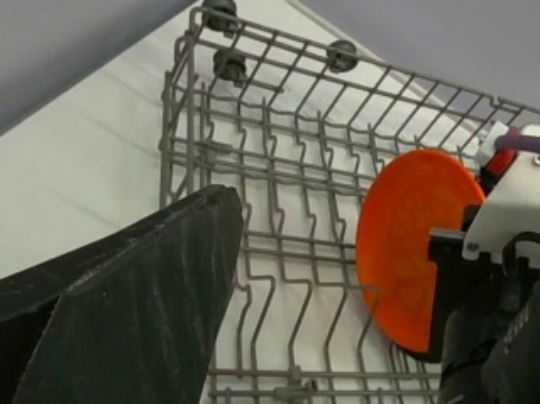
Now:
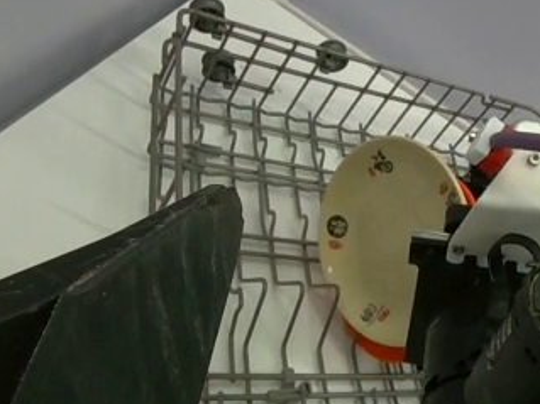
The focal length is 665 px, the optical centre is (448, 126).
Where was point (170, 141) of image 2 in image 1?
[181, 138]
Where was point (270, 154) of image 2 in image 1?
[279, 153]
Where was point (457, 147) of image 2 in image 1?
[465, 149]
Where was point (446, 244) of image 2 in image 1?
[461, 242]
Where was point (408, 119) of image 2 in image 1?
[417, 120]
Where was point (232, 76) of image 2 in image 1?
[243, 75]
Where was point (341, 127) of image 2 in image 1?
[349, 127]
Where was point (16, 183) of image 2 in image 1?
[29, 177]
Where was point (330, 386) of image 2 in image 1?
[337, 384]
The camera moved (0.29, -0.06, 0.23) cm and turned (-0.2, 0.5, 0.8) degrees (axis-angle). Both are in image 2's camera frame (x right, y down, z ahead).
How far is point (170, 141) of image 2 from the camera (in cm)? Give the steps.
Same point in image 1: (181, 138)
Lens distortion: small
Corrected for the turn = (181, 138) rotated by (0.2, -0.5, -0.8) degrees = (174, 139)
Parallax in x = 174 - 170 = 4 px, too small to triangulate
Estimated depth: about 54.2 cm
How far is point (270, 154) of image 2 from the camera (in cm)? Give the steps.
Same point in image 1: (279, 153)
Lens distortion: small
Corrected for the turn = (279, 153) rotated by (0.2, -0.5, -0.8) degrees = (273, 153)
Parallax in x = 273 - 270 = 3 px, too small to triangulate
Estimated depth: about 60.2 cm
